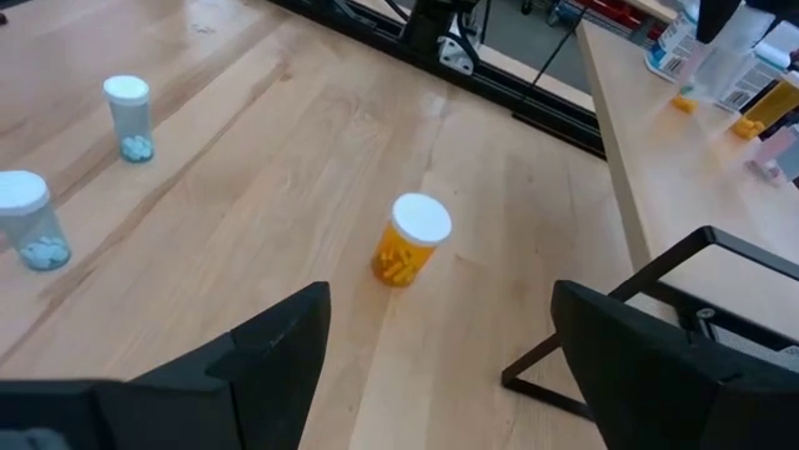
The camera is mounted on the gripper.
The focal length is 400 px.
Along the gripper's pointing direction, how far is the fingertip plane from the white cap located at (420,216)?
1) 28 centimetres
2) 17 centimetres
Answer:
2) 17 centimetres
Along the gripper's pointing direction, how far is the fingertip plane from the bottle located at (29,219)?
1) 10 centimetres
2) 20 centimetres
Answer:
1) 10 centimetres
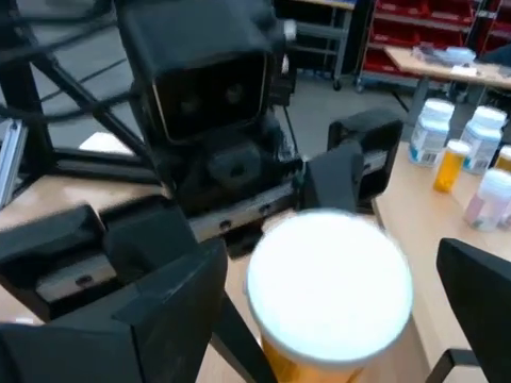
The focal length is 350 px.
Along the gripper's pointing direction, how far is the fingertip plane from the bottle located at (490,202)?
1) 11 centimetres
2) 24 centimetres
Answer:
2) 24 centimetres
